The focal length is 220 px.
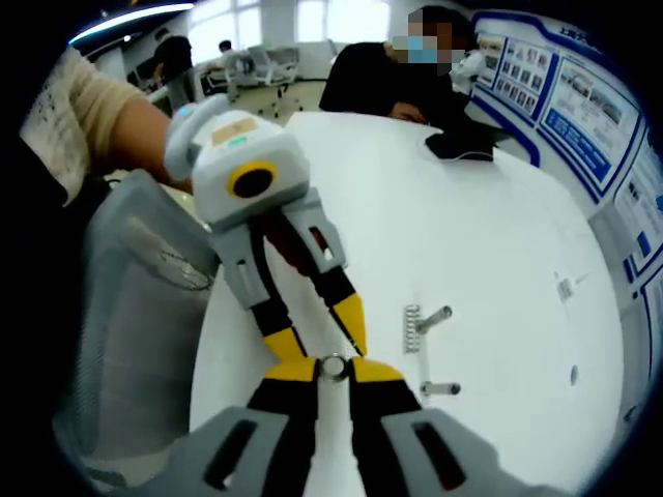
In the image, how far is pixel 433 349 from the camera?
8.17 inches

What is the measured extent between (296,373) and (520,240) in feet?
1.437

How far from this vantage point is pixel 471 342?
0.210 m

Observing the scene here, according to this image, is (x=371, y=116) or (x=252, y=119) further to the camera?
(x=371, y=116)

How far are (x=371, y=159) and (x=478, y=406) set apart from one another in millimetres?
431

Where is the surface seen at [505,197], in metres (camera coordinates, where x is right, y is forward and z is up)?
(0.385, 0.369, 0.134)

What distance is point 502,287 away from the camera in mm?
250

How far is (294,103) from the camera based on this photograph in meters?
2.441

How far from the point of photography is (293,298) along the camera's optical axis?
0.770ft

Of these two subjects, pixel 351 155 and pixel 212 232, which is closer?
pixel 212 232

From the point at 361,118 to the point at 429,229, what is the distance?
396mm

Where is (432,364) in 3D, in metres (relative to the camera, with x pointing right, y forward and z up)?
(0.106, 0.198, -0.118)

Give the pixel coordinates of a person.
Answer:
[415, 72]

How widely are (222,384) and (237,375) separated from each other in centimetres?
2.2

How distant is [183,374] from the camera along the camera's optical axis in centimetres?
20.5

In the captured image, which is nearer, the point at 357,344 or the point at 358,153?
the point at 357,344

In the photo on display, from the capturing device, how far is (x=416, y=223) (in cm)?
30.3

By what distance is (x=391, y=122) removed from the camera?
19.76 inches
